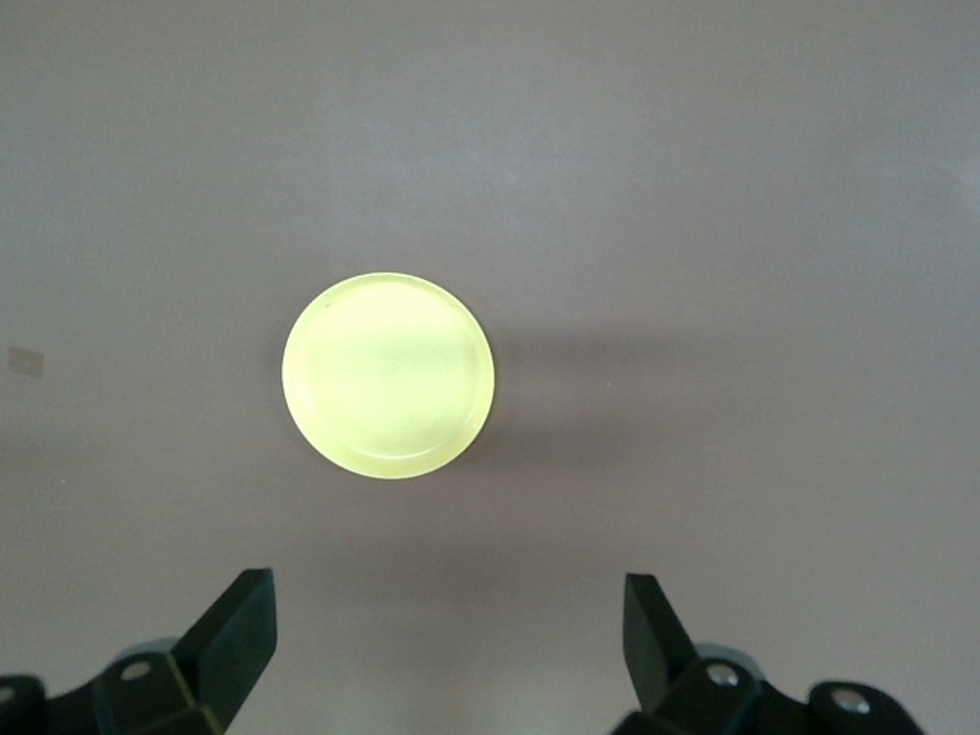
Q: Not the length, the width: how wide is the yellow plate at column 386, row 359? A rough figure will do.
A: About 0.19 m.
Q: camera to the yellow plate at column 386, row 359 distance pls
A rough figure will do.
A: About 0.53 m.
